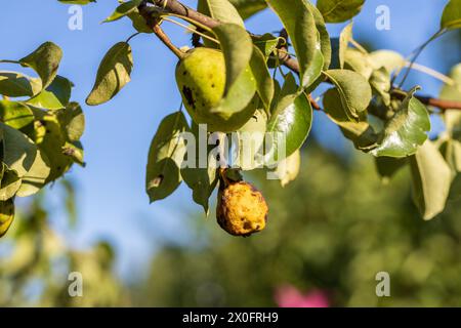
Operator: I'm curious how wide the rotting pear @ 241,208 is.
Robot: 3.5 cm
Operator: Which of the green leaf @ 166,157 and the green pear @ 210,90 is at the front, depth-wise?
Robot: the green pear
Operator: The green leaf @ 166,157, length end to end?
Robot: 6.7 cm
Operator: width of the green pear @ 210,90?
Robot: 5.7 cm
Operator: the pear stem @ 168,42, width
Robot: 0.4 cm
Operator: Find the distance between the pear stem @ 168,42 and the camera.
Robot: 61.5 cm
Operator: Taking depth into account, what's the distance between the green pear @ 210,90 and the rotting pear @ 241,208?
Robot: 9.5 cm
